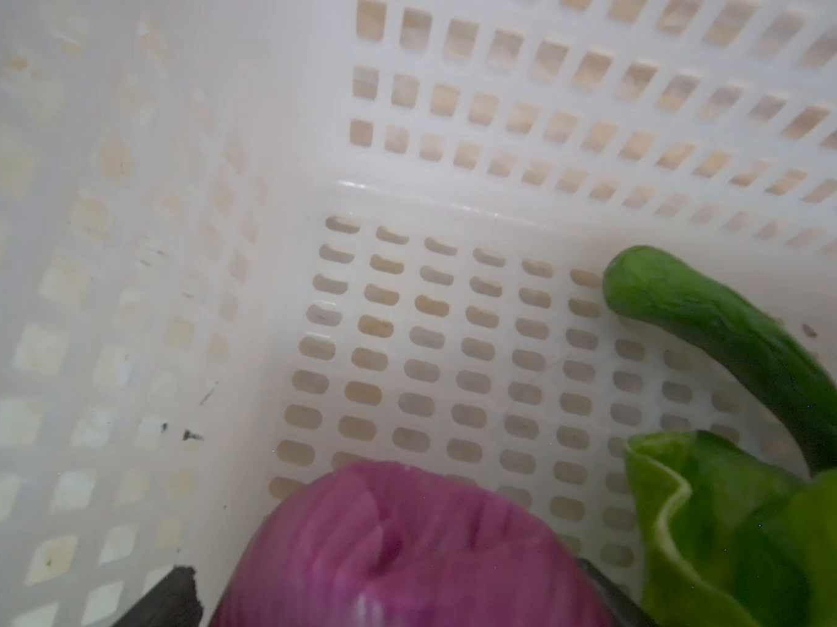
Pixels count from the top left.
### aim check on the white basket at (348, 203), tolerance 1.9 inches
Nope

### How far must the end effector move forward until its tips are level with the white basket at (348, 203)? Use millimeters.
Approx. 83 millimeters

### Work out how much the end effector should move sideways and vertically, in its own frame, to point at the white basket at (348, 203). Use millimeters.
8 millimeters left and 66 millimeters up

